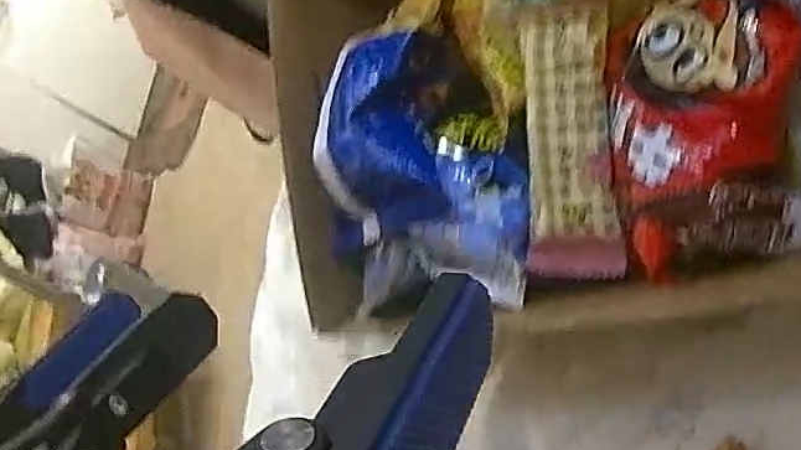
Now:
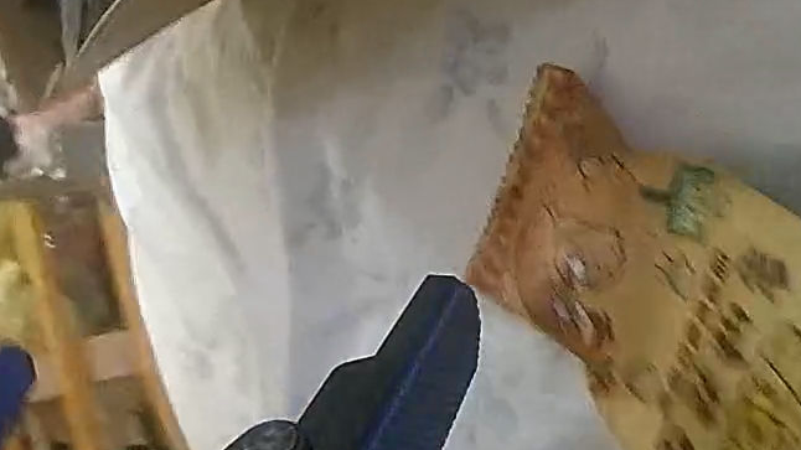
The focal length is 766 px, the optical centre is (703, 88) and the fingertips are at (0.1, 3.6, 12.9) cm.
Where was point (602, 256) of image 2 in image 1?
out of view
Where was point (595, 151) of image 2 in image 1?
out of view
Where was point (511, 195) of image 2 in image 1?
out of view
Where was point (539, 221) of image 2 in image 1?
out of view
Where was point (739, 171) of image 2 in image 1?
out of view
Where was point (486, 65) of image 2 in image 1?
[680, 424]
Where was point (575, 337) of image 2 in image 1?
out of view
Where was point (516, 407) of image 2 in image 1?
out of view
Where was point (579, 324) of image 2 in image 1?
out of view
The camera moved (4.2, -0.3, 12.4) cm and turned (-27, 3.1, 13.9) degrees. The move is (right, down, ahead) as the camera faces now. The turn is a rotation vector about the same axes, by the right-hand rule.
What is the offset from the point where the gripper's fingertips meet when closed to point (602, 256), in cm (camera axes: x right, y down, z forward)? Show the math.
Same point in image 1: out of view, so can't triangulate
Depth by eye: about 13.1 cm
Right of the camera = (x - centre x) * depth / focal length = (602 - 703) * 13.1 / 766 = -1.7 cm
Down from the camera = (y - centre y) * depth / focal length = (256 - 88) * 13.1 / 766 = 2.9 cm
Offset = (right, down, depth) - fingertips = (-1.7, 2.9, 13.1) - (0.1, 3.6, 12.9) = (-1.8, -0.7, 0.2) cm
Between the fingers? yes
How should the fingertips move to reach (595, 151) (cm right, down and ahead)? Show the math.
Same point in image 1: out of view, so can't triangulate
Depth by eye: about 14.1 cm
Right of the camera = (x - centre x) * depth / focal length = (595 - 703) * 14.1 / 766 = -2.0 cm
Down from the camera = (y - centre y) * depth / focal length = (151 - 88) * 14.1 / 766 = 1.2 cm
Offset = (right, down, depth) - fingertips = (-2.0, 1.2, 14.1) - (0.1, 3.6, 12.9) = (-2.1, -2.4, 1.2) cm
Between the fingers? no
